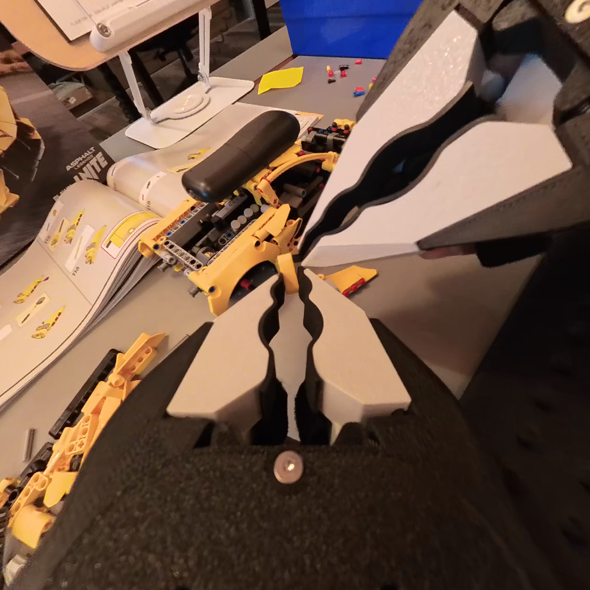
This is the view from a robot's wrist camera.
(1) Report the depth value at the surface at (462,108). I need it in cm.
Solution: The surface at (462,108) sits about 8.2 centimeters away.
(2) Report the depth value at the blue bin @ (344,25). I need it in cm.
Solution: The blue bin @ (344,25) sits about 40.0 centimeters away.
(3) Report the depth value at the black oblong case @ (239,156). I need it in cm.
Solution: The black oblong case @ (239,156) sits about 18.3 centimeters away.
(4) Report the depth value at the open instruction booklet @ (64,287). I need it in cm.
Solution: The open instruction booklet @ (64,287) sits about 26.6 centimeters away.
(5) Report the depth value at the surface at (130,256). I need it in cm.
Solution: The surface at (130,256) sits about 23.8 centimeters away.
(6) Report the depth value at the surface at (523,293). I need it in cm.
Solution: The surface at (523,293) sits about 16.3 centimeters away.
